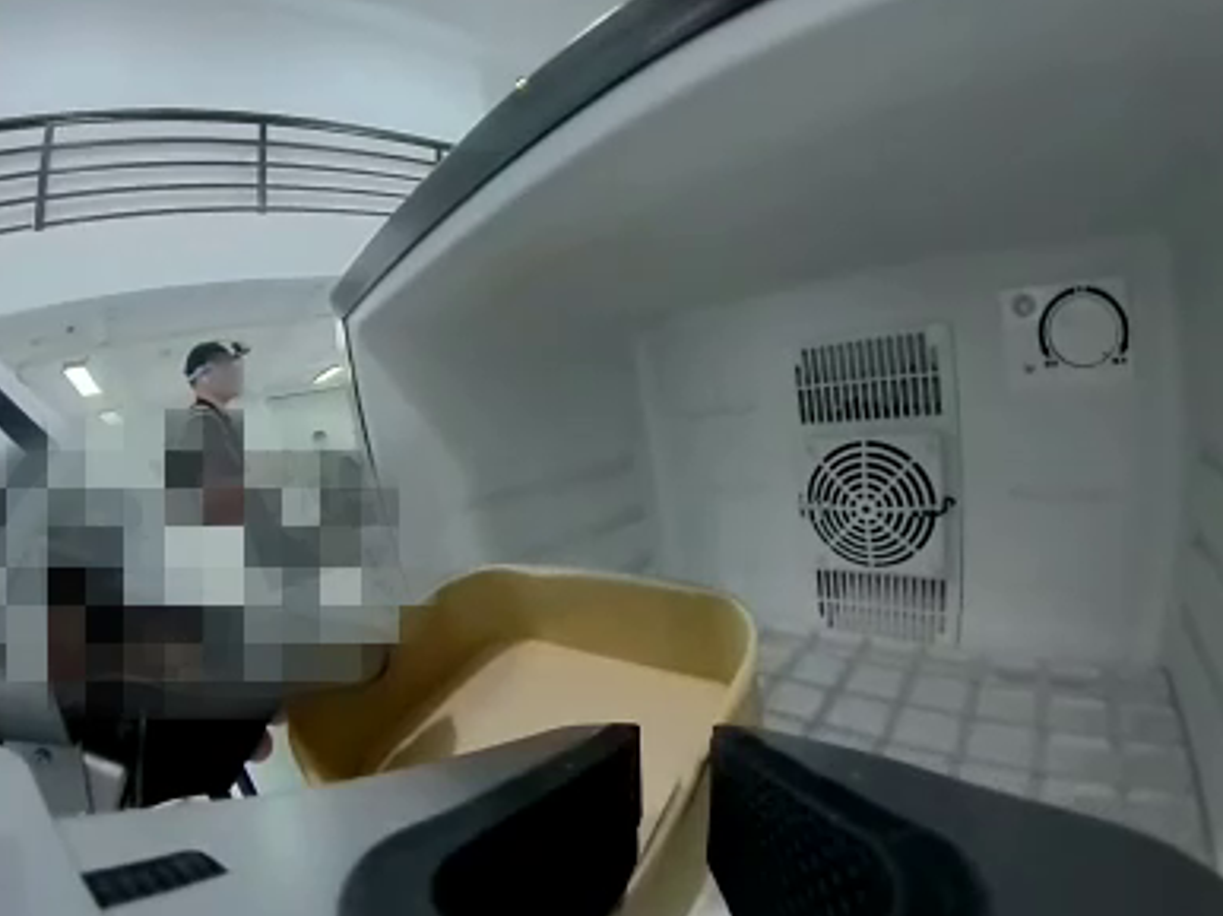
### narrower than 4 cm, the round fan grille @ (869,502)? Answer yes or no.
No.

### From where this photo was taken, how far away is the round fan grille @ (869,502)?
0.271 m.

